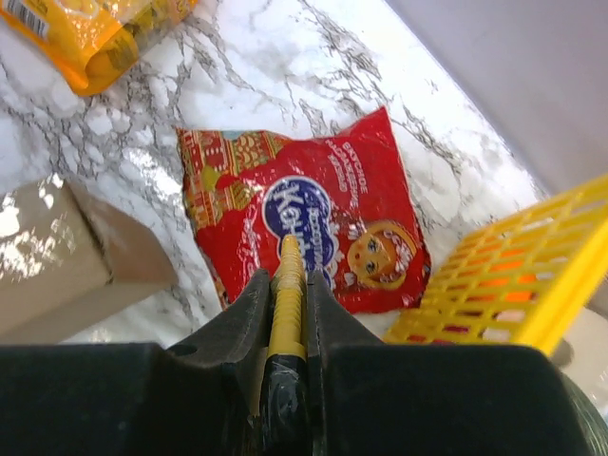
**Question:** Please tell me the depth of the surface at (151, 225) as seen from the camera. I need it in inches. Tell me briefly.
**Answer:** The distance from the camera to the surface at (151, 225) is 14.5 inches.

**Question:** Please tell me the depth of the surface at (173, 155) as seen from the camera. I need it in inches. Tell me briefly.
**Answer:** The distance from the camera to the surface at (173, 155) is 15.0 inches.

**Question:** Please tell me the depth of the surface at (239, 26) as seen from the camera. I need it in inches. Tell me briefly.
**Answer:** The distance from the camera to the surface at (239, 26) is 16.2 inches.

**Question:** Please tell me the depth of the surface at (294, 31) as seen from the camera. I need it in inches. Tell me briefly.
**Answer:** The distance from the camera to the surface at (294, 31) is 16.6 inches.

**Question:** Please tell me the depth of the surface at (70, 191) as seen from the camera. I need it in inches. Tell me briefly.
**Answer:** The distance from the camera to the surface at (70, 191) is 7.3 inches.

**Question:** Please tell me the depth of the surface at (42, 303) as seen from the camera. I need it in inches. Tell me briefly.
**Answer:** The distance from the camera to the surface at (42, 303) is 6.8 inches.

